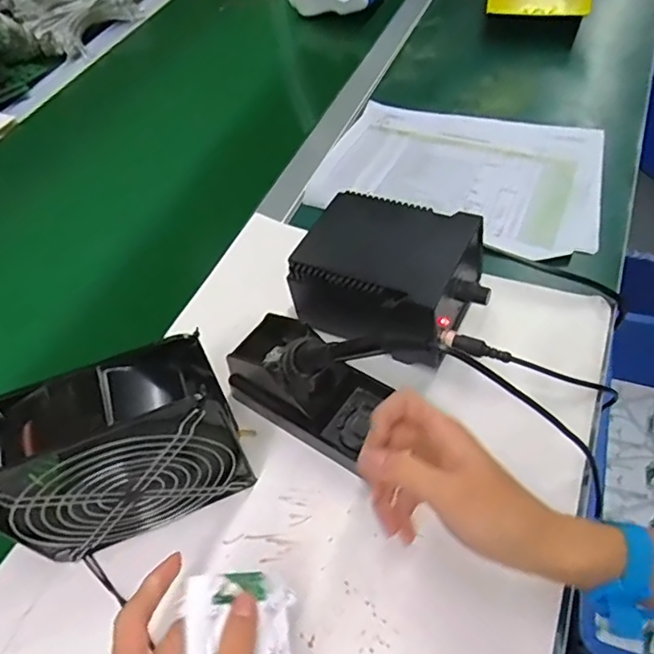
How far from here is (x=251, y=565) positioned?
0.417 metres

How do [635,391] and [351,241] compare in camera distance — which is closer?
[351,241]

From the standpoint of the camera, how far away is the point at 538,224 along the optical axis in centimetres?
57.5

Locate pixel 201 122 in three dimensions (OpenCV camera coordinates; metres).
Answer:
(-0.221, -0.363, 1.018)

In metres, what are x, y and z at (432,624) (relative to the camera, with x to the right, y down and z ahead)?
(0.071, 0.200, 0.380)

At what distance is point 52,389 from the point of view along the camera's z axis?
13.73 inches

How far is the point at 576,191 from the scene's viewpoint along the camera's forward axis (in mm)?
603

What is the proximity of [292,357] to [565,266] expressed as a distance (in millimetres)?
299

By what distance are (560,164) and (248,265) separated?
0.368 meters

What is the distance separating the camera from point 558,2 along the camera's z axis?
0.792 metres

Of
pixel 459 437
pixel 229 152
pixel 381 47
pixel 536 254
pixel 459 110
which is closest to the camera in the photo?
pixel 459 437

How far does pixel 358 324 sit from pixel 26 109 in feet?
2.035

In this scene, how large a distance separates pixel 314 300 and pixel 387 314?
71 mm

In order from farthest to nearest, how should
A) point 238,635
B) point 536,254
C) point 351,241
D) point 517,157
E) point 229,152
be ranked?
point 229,152 > point 517,157 > point 536,254 > point 351,241 > point 238,635

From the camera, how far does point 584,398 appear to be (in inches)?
17.96

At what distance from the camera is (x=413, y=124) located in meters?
0.693

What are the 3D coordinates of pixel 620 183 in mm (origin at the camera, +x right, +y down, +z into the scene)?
(314, -154, 588)

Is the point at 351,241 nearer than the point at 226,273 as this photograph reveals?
Yes

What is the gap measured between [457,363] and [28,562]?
35.5 cm

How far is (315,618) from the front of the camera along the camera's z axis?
0.391 meters

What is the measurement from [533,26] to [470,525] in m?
0.768

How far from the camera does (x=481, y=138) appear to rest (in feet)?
2.202

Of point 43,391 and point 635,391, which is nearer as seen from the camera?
point 43,391
